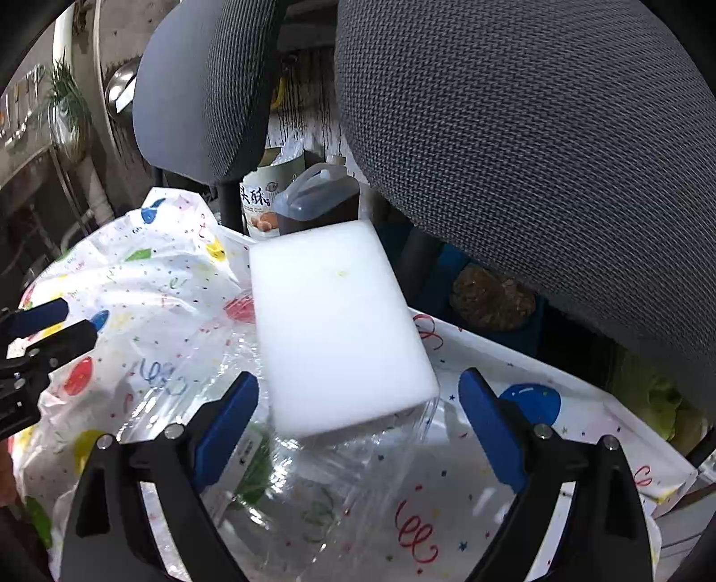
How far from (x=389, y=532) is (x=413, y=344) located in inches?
3.70

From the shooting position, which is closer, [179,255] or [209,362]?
[209,362]

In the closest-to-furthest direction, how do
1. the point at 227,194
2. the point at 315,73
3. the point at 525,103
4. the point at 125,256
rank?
the point at 525,103 < the point at 227,194 < the point at 125,256 < the point at 315,73

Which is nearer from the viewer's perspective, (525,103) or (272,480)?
(525,103)

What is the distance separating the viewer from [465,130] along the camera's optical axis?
0.08 metres

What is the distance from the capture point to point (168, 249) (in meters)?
0.26

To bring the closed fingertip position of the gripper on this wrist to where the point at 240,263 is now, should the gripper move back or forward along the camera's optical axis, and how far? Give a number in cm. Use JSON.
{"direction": "forward", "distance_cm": 9.0}

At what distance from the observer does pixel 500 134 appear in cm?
7.3

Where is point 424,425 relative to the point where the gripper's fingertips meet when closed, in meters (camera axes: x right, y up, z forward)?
(0.035, -0.030, 0.007)

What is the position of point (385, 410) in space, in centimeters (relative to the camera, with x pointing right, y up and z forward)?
(1.1, -4.3, 10.4)

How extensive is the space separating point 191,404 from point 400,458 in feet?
0.40

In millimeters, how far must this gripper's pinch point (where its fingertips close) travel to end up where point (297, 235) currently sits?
81

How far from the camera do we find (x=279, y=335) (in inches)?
4.68

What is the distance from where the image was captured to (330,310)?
0.404ft

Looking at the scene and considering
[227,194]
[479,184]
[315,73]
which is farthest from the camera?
[315,73]

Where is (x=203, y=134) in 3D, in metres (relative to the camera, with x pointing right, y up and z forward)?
(-0.105, 0.114, 0.142)

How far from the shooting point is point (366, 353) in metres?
0.12

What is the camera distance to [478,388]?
95 mm

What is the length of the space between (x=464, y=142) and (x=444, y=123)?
0.01 m

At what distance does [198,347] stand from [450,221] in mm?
167

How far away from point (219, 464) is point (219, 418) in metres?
0.02

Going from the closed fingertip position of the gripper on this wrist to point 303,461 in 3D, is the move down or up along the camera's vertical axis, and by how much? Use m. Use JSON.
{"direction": "down", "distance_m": 0.043}

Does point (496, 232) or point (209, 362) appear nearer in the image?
point (496, 232)

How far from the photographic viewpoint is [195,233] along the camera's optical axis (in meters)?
0.28

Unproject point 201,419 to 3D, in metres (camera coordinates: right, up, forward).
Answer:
(-0.051, -0.038, 0.074)

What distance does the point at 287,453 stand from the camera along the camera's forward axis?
122mm

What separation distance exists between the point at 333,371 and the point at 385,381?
22mm
